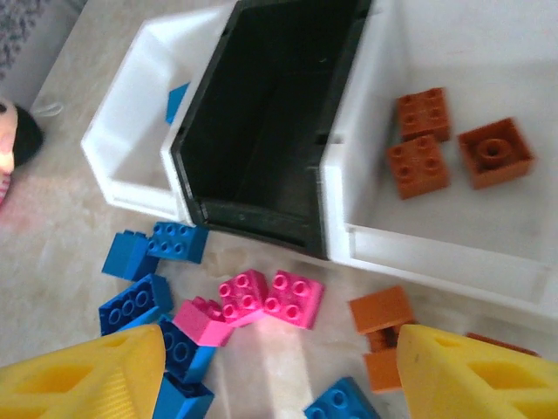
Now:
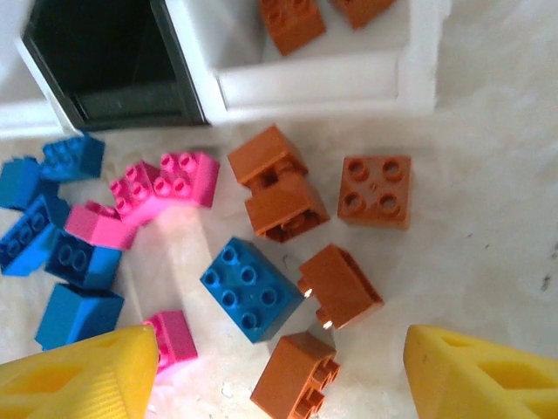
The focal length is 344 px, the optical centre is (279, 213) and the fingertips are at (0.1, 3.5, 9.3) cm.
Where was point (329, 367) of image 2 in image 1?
out of view
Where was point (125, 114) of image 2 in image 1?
[245, 227]
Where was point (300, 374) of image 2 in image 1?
out of view
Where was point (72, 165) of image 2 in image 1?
[181, 252]
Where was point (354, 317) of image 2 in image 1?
out of view
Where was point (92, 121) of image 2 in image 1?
[211, 223]
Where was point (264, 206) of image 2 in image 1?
[384, 367]
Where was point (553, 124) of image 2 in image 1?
out of view
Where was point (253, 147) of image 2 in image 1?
[376, 301]
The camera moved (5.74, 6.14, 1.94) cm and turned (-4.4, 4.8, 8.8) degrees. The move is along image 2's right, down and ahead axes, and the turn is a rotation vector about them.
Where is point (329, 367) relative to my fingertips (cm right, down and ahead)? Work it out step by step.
Same point in image 1: out of view, so can't triangulate
Depth by eye: about 15.6 cm
Right of the camera = (x - centre x) * depth / focal length = (329 - 279) * 15.6 / 344 = 2.3 cm
Down from the camera = (y - centre y) * depth / focal length = (367 - 213) * 15.6 / 344 = 7.0 cm
From the fingertips = (right, down, depth) - fingertips = (2.3, 7.0, 15.6) - (0.1, 3.5, 9.3) = (2.2, 3.5, 6.3) cm
Is that point where the fingertips would close? no
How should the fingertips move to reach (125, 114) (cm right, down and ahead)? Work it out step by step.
Same point in image 1: (245, 227)
Lens distortion: small
With the camera's turn undone = (245, 227) rotated by (4.4, -4.8, -8.8) degrees = (216, 208)
Parallax in y = 208 - 114 = 94 px
Pixels from centre = 208 - 213 = -5 px
Depth = (focal length * move down - pixels from centre * move ahead) / parallax = (344 * 6.14 - (-5) * 1.94) / 94 = (2112.16 - (-9.7)) / 94 = 2121.86 / 94 = 22.6 cm
Right of the camera = (x - centre x) * depth / focal length = (125 - 279) * 22.6 / 344 = -10.1 cm
Down from the camera = (y - centre y) * depth / focal length = (114 - 213) * 22.6 / 344 = -6.5 cm
From the fingertips = (right, down, depth) - fingertips = (-10.1, -6.5, 22.6) - (0.1, 3.5, 9.3) = (-10.2, -10.0, 13.3) cm
Is that point where the fingertips would close? no
